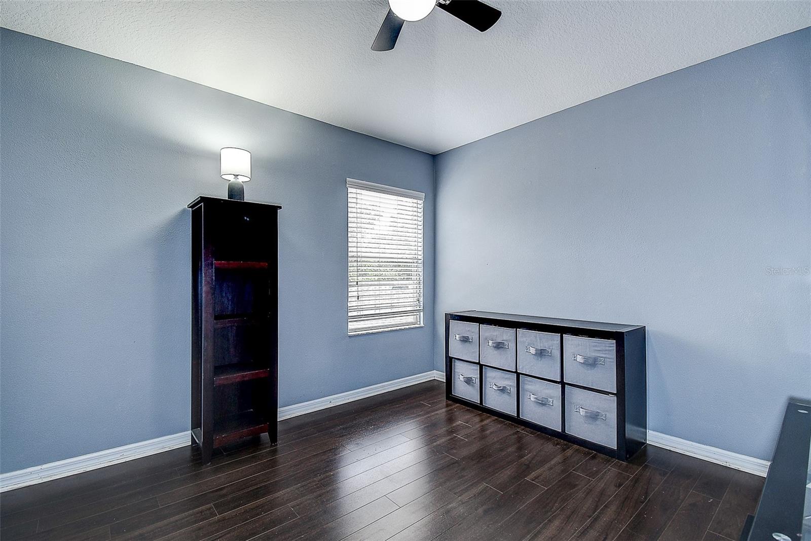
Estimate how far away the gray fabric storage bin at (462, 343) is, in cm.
340.0
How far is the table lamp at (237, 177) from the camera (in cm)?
260.7
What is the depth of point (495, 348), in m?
3.111
